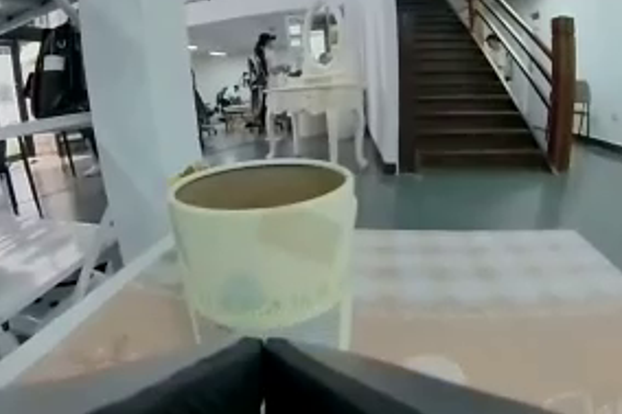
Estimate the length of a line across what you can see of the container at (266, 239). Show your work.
True size ≈ 14.7 cm
Opposite edges: (175, 241), (350, 252)
Apparent size = √((350 − 175)² + (252 − 241)²) = 175 px
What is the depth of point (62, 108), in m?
0.89
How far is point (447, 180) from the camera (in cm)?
240.3
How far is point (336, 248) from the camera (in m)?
0.27
